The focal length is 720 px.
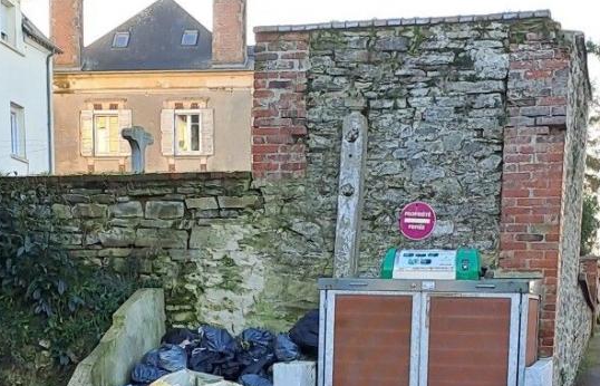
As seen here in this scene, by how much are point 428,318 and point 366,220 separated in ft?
4.45

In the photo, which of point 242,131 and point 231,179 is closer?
point 231,179

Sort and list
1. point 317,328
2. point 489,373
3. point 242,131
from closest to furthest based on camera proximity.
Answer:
1. point 489,373
2. point 317,328
3. point 242,131

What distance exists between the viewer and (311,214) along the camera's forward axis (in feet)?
19.1

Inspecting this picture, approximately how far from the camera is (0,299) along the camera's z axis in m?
5.68

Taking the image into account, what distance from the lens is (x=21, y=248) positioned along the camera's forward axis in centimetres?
568

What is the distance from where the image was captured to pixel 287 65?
19.1ft

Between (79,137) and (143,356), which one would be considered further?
(79,137)

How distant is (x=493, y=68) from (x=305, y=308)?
7.74 ft

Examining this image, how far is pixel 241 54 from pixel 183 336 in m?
20.4

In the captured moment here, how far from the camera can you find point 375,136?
18.8ft

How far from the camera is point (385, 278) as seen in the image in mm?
4682

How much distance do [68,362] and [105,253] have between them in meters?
1.01

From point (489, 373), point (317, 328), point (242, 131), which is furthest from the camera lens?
point (242, 131)

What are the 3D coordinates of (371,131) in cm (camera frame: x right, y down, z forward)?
(57, -49, 573)

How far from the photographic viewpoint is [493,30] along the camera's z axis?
18.0 feet

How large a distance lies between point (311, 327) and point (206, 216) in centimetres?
132

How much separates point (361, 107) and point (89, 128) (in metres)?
22.1

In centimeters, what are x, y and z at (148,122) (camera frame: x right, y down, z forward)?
(-555, -260, 2635)

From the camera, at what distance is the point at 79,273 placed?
19.5ft

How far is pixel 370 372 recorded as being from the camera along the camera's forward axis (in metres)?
4.66

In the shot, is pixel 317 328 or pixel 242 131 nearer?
pixel 317 328

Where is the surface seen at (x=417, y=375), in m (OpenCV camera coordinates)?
(0.74, 1.15, 4.56)
